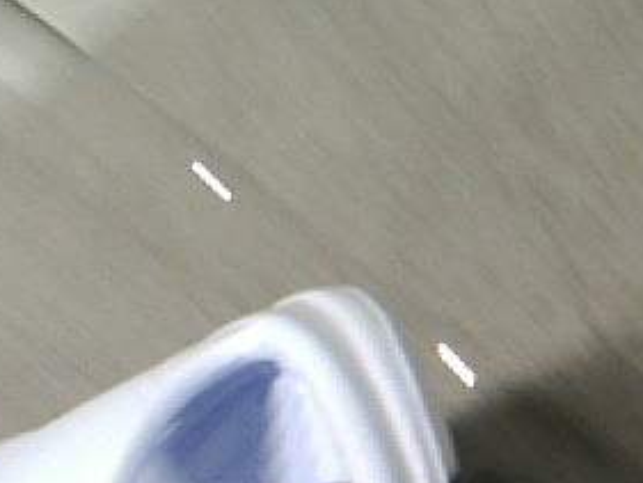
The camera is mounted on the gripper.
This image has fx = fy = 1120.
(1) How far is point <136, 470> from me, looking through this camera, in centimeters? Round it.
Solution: roughly 17 cm
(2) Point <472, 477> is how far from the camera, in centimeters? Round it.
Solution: roughly 11 cm
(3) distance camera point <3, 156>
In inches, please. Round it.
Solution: roughly 22 in
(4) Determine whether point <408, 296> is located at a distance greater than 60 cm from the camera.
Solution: no
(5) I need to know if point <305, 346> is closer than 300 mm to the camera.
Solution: yes
